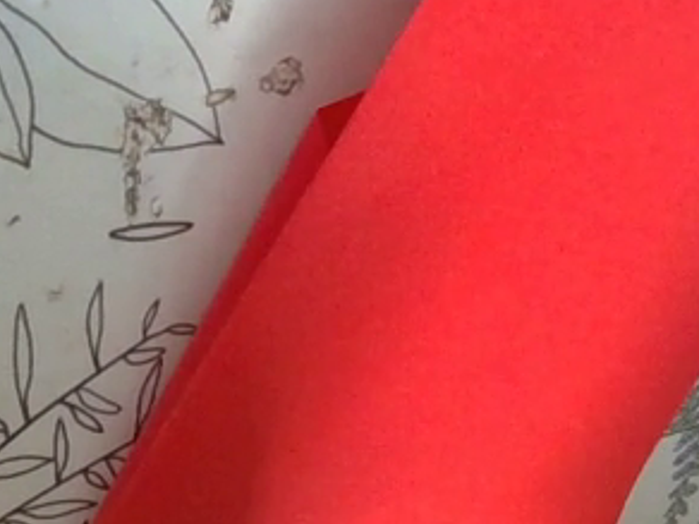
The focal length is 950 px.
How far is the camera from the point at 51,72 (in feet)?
0.22

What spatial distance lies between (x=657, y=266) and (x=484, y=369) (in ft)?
0.11

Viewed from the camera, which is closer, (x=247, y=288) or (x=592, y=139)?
(x=247, y=288)

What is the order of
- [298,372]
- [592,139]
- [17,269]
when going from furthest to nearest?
[592,139], [298,372], [17,269]

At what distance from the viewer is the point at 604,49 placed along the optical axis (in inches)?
4.25

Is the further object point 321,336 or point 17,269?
point 321,336

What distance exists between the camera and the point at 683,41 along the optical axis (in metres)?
0.12

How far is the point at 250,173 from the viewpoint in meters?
0.08

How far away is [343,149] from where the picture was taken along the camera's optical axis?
8.6 cm

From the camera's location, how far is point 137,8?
71 millimetres

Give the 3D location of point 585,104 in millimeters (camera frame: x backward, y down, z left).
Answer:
(-109, -17, -26)

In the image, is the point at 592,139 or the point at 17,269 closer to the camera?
the point at 17,269

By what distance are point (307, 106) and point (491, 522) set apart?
0.06 m

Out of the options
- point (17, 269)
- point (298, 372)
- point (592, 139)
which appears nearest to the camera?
point (17, 269)

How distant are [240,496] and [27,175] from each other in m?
0.04

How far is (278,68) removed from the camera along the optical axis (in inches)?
3.23

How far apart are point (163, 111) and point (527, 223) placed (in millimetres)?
48

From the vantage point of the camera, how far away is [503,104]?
3.90 inches

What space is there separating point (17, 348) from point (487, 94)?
52mm

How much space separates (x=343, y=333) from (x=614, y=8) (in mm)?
47

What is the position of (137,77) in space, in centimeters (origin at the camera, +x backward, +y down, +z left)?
(-7.2, -1.4, 1.6)

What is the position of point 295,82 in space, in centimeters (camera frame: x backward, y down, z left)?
(-8.4, -1.6, 0.5)

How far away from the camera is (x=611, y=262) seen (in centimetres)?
12.3
